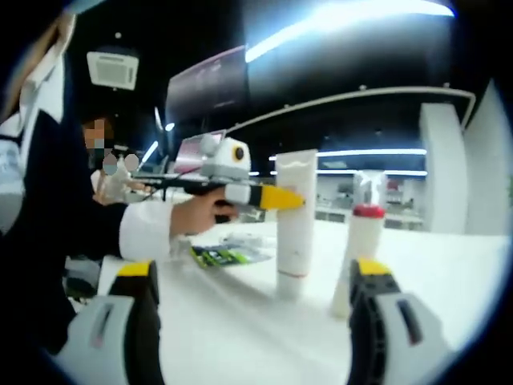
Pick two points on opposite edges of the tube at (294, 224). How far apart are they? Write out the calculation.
True size ≈ 4.2 cm
Edges: (277, 224), (313, 224)
Size in the image = 313 - 277 = 36 px
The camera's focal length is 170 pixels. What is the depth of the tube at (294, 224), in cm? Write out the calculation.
Distance from the camera = focal length · true size / size in the image = 170 · 4.2 / 36 = 19.8 cm
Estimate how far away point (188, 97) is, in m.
0.81
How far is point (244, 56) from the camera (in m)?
0.62
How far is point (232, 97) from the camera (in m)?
0.69
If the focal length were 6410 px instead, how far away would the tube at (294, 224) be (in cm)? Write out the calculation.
Distance from the camera = focal length · true size / size in the image = 6410 · 4.2 / 36 = 747.8 cm
